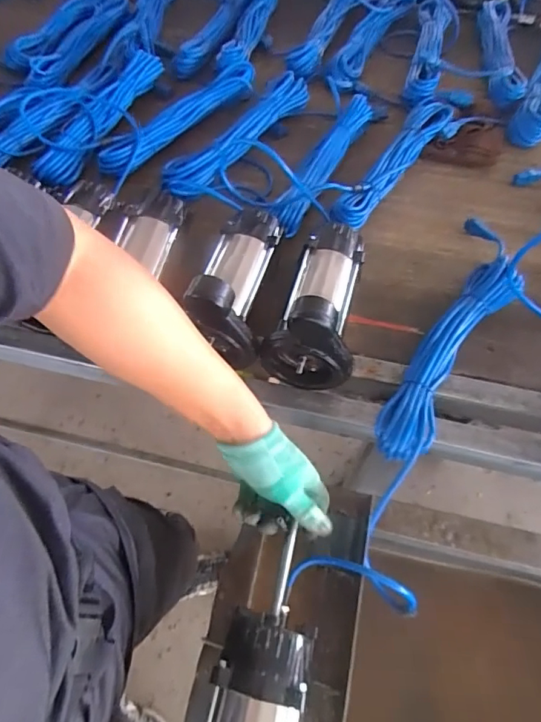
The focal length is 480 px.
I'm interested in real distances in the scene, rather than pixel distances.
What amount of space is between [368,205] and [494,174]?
0.255 m

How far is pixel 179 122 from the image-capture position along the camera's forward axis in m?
0.895

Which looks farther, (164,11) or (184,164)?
(164,11)

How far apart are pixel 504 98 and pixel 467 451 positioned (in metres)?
0.733

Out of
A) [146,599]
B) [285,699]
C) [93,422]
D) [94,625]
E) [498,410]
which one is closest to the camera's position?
[94,625]

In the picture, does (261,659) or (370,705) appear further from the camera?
(370,705)

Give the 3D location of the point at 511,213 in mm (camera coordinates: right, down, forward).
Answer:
(410, -251, 814)

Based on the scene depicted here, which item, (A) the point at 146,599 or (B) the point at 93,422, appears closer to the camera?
(A) the point at 146,599

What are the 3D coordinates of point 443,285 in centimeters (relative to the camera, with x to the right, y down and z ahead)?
(26.6, -11.6, 73.4)

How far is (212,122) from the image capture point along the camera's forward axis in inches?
37.10

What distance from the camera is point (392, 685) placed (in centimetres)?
69.8

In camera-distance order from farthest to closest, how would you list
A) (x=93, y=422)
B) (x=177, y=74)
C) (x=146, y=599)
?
(x=93, y=422) → (x=177, y=74) → (x=146, y=599)

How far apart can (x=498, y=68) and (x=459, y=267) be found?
475 mm

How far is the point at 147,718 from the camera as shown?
3.573 feet

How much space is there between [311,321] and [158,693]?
108.1 cm

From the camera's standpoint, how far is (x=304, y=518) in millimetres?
485

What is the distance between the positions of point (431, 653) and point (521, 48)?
48.12 inches

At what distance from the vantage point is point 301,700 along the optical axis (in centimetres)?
42.0

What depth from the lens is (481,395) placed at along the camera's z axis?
2.164 ft

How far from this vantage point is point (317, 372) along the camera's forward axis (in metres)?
0.657

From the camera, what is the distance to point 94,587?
15.82 inches

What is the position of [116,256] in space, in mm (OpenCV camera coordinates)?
(-128, -87, 396)

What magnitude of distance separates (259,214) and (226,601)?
1.730ft
